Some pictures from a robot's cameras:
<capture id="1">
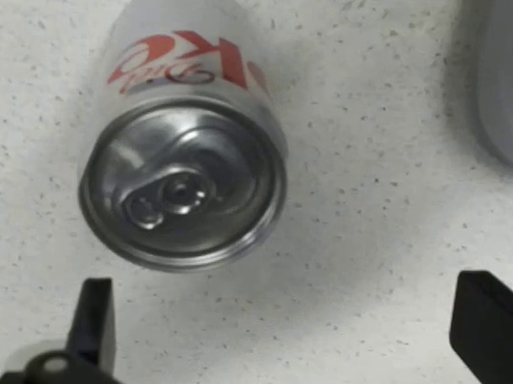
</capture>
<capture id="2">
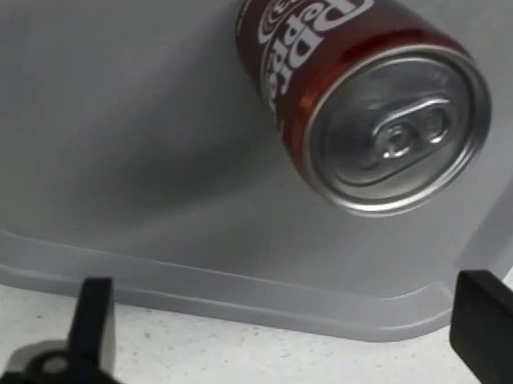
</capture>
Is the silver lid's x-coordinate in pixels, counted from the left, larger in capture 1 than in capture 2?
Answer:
no
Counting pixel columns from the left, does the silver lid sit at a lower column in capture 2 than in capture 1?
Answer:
no
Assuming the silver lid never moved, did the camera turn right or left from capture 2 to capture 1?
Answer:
right
